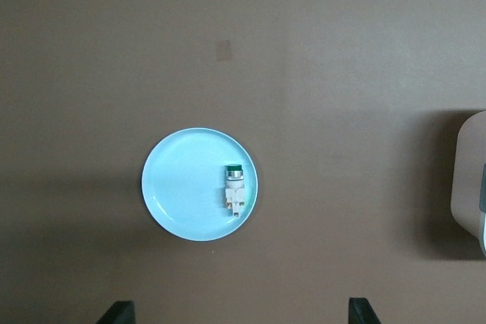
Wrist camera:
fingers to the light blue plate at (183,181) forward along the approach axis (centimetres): 42.8
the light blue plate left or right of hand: left
